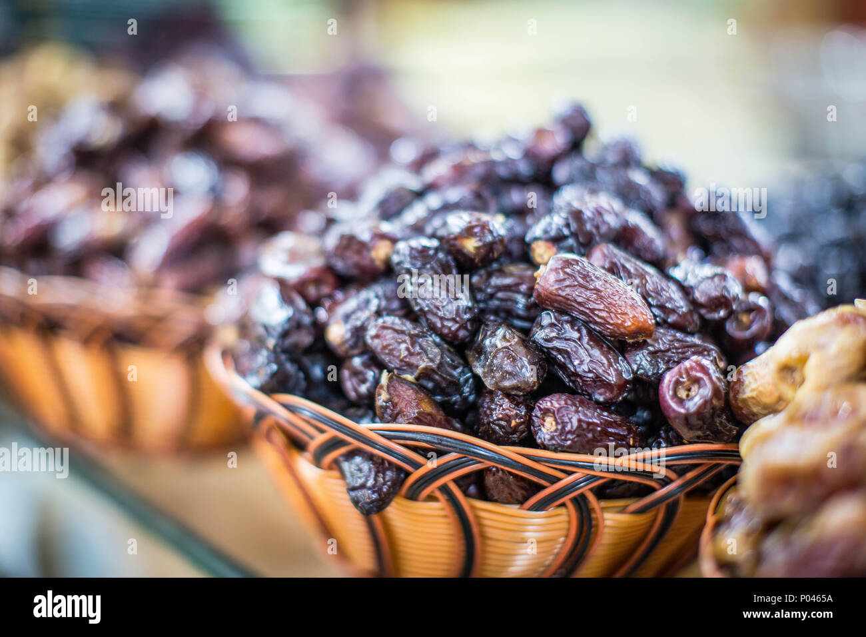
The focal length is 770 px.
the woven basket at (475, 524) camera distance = 24.3 cm
